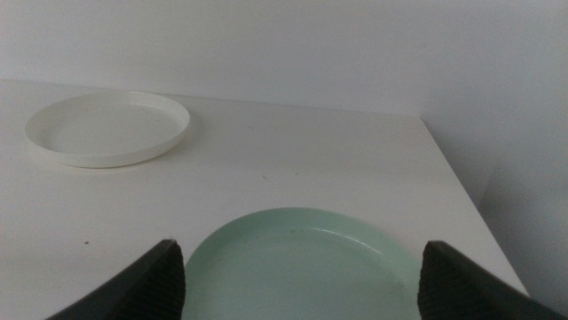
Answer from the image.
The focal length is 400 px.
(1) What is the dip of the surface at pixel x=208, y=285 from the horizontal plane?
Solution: Approximately 13°
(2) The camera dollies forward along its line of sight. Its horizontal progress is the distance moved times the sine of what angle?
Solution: Approximately 61°
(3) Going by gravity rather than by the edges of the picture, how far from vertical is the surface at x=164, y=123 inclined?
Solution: Approximately 89°
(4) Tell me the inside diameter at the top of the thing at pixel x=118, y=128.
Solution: Approximately 0.184 metres
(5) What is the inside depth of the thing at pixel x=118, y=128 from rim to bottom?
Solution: Approximately 0.017 metres
